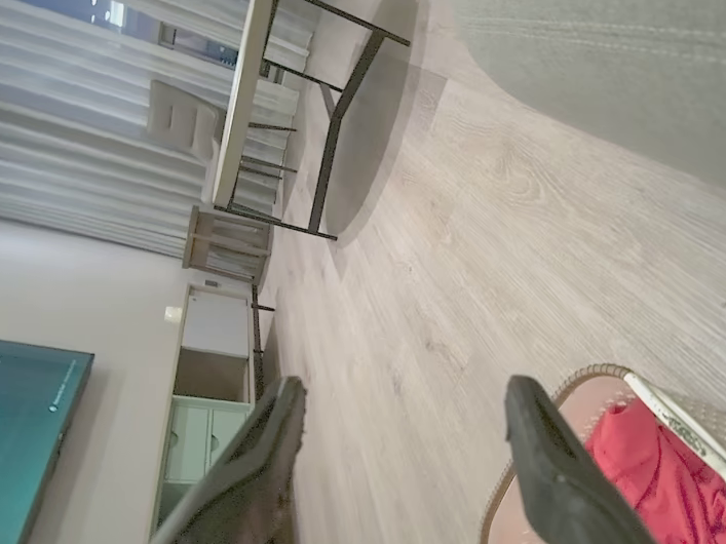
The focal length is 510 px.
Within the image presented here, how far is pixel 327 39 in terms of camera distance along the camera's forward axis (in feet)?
10.704

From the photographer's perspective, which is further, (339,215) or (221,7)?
(221,7)

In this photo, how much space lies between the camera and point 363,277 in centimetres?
163.0

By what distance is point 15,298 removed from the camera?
3.471 metres

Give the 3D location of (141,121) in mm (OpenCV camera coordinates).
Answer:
(-1664, -1128, 4053)

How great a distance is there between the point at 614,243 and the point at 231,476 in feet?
2.177

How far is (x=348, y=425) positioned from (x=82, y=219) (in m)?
3.655

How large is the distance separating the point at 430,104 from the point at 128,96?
10.898ft

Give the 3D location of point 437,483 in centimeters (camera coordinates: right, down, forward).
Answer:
(14.2, 40.3, 93.2)

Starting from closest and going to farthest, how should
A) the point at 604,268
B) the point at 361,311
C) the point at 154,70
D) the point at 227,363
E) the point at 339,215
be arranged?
the point at 604,268 → the point at 361,311 → the point at 339,215 → the point at 227,363 → the point at 154,70

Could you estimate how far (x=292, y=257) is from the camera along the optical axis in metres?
2.920

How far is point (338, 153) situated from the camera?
226.3 cm

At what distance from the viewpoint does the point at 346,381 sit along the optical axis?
5.208 ft

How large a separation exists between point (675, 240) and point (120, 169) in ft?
14.128

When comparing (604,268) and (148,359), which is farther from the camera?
(148,359)

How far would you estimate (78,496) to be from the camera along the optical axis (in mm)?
2364

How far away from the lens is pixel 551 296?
0.741 m
